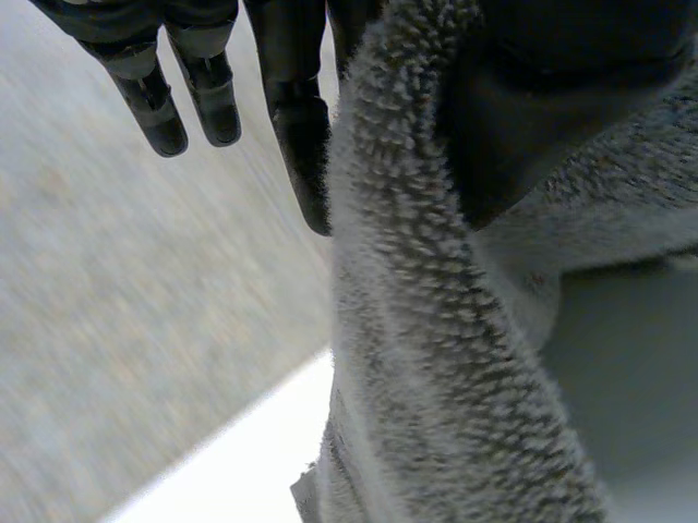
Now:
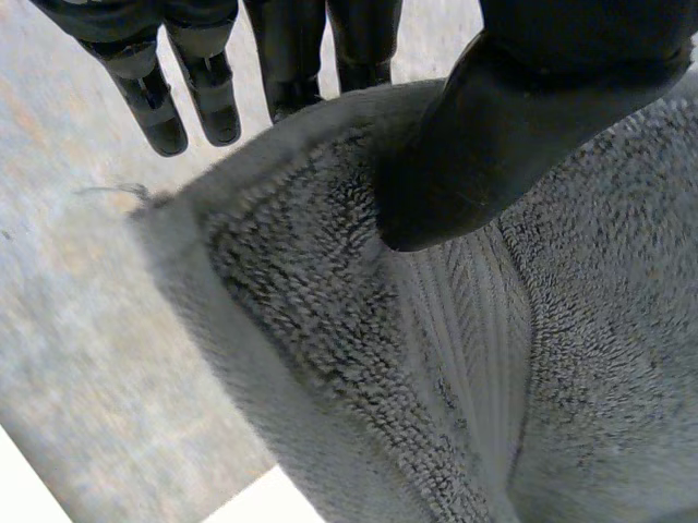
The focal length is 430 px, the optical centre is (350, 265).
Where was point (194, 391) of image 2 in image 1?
[86, 388]
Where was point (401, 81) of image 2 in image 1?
hidden
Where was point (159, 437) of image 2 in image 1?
[44, 439]
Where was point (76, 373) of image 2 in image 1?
out of view
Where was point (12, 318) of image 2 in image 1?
out of view
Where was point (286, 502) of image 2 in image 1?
[178, 501]
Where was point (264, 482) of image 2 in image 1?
[165, 480]
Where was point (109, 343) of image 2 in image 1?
out of view
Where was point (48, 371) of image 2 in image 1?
out of view
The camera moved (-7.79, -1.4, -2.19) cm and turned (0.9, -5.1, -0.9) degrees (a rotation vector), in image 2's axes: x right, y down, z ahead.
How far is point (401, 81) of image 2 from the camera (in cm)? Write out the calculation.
In image 1: hidden, so can't triangulate
Depth by eye ≈ 72.7 cm
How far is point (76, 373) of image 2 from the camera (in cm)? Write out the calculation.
In image 1: out of view, so can't triangulate
Depth by eye ≈ 56.4 cm
